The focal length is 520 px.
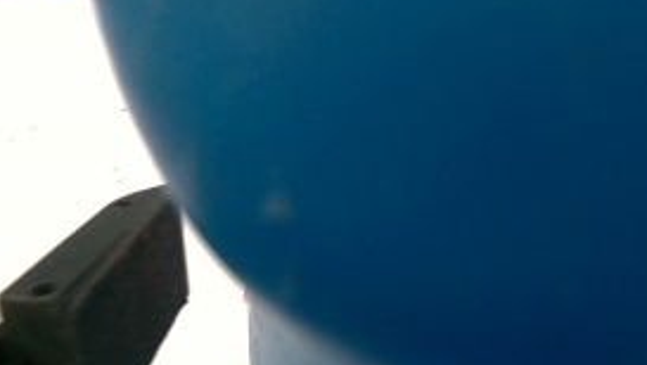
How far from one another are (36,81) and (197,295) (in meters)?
0.179

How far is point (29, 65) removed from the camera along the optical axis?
0.301 metres

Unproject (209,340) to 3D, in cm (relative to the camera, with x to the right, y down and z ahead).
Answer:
(-3.8, 5.2, 17.4)

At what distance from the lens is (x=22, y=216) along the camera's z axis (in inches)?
8.50

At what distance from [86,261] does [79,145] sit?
193 millimetres

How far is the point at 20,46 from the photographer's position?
317mm

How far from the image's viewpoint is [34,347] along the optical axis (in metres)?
0.067

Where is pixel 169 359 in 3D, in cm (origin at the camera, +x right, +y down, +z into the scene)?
(-4.9, 5.7, 16.9)

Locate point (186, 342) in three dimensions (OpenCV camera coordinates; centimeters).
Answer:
(-4.5, 5.3, 17.4)

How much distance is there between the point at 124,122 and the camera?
0.260 meters

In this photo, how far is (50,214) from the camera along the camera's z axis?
0.216 m

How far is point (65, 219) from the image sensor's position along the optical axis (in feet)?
0.702

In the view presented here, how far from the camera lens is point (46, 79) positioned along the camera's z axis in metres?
0.290

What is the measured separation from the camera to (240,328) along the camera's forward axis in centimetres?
17.7
